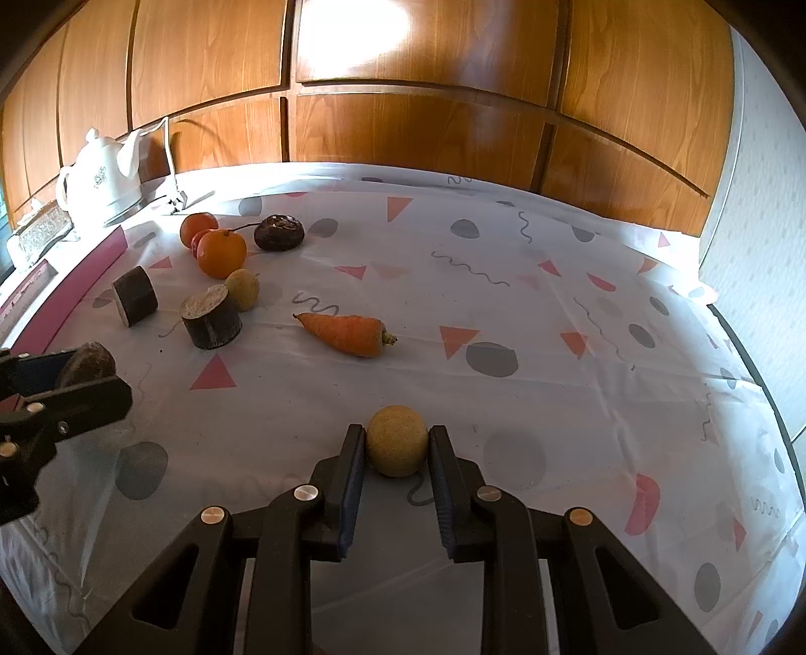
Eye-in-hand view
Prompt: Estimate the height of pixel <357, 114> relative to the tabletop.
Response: 4.3 inches

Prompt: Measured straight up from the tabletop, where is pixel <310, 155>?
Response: 1.7 inches

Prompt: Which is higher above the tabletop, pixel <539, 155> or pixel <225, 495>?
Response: pixel <539, 155>

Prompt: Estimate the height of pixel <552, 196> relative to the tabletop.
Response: 1.3 inches

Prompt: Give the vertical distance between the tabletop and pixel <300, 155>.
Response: 1.7 inches

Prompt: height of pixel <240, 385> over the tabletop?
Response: 0.0 inches

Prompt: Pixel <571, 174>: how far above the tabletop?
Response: 3.1 inches

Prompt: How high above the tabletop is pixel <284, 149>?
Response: 2.2 inches

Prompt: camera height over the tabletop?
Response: 4.5 inches

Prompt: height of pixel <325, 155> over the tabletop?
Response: 1.7 inches

